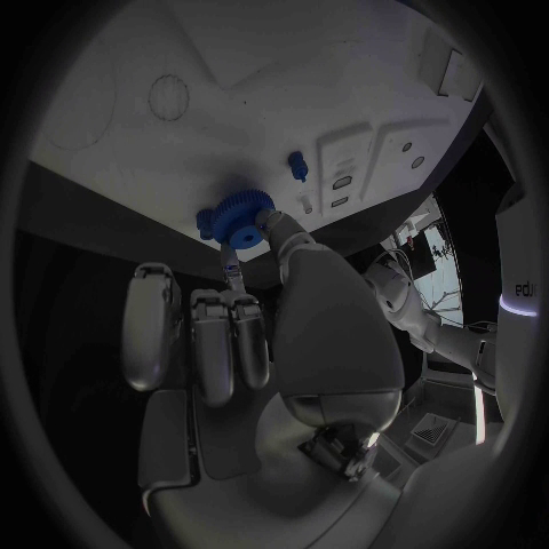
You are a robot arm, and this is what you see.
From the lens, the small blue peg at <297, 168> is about 11.3cm away.
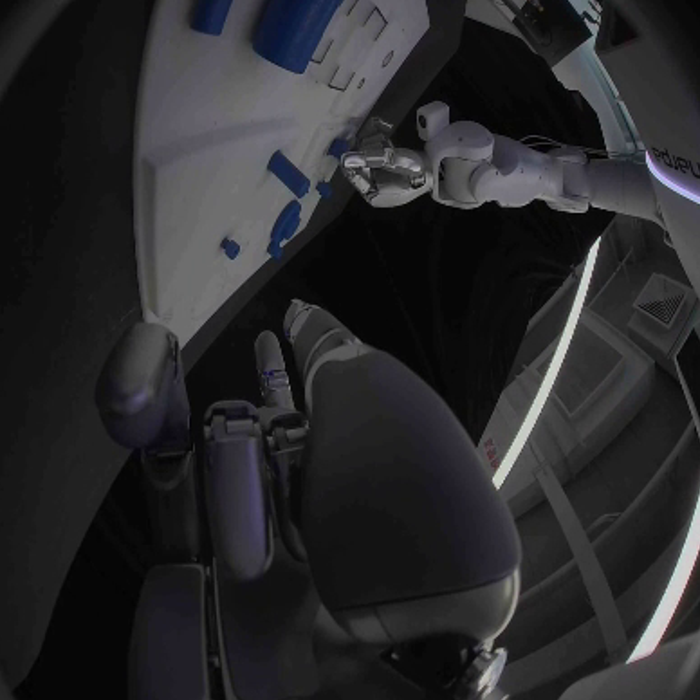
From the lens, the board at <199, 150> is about 10.3cm away.
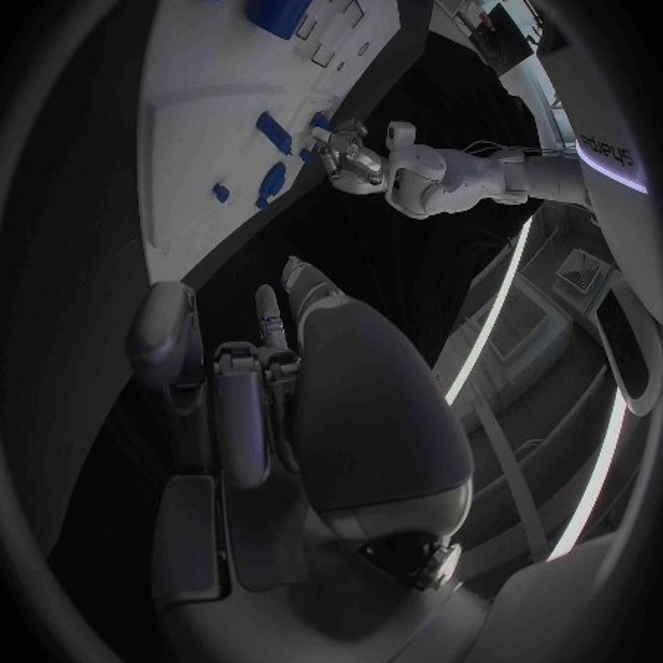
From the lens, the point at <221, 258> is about 35.7cm away.
